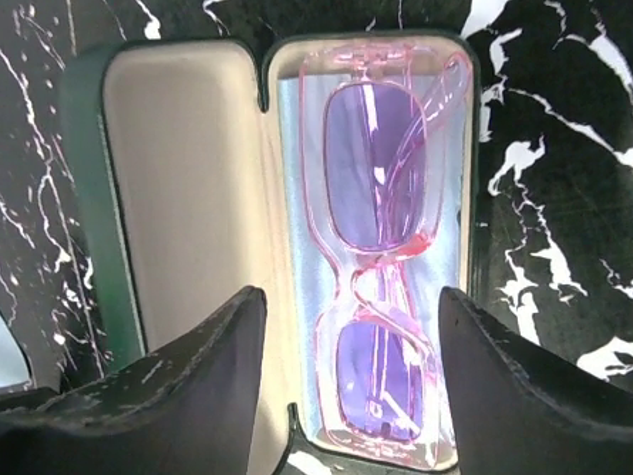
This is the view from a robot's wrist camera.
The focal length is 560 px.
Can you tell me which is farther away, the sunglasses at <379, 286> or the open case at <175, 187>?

The sunglasses.

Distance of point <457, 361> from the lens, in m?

Roughly 0.116 meters.

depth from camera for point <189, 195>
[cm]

Roughly 16.9 centimeters.

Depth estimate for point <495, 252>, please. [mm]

Roughly 188 millimeters.

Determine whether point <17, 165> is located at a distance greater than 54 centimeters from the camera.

No.

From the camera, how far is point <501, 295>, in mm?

Roughly 193 millimeters.

